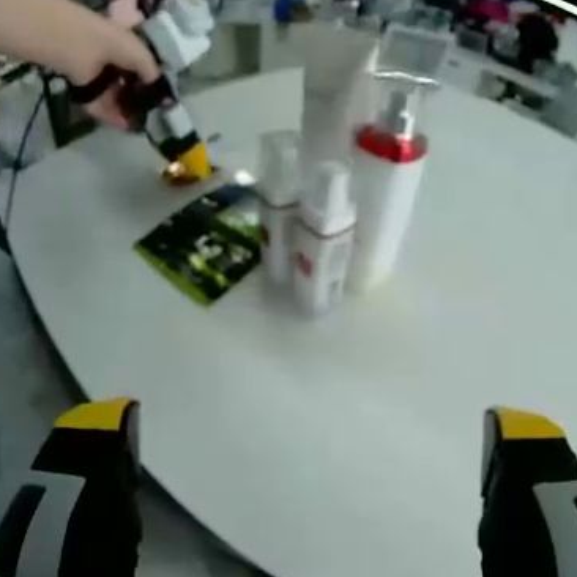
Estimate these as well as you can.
width of the small white bottle located at x=323, y=227 in mm? Number only.

35

Can you tell how far the small white bottle located at x=323, y=227 is from the camera in mm? Number only.

188

